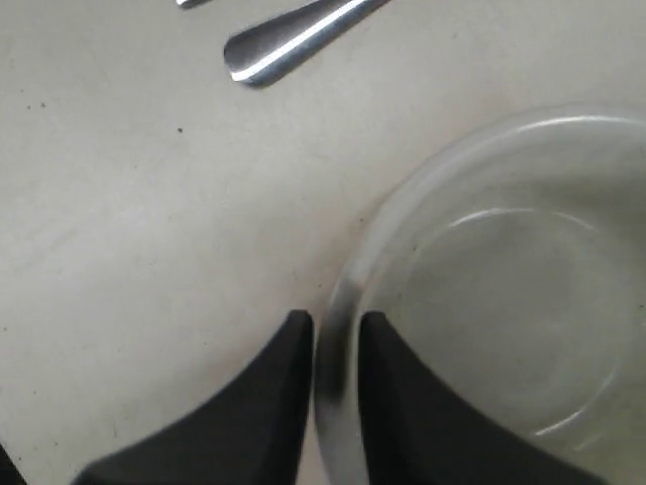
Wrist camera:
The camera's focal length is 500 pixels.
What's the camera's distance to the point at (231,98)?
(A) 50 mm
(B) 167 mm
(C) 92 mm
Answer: B
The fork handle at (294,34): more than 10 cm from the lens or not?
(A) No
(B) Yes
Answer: B
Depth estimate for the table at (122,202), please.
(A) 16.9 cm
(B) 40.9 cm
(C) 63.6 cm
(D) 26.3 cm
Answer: A
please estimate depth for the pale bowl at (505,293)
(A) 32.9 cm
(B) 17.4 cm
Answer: B
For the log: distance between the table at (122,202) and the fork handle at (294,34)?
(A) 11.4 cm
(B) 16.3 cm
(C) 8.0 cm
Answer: C
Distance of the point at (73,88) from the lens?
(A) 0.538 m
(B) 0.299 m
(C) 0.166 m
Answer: C
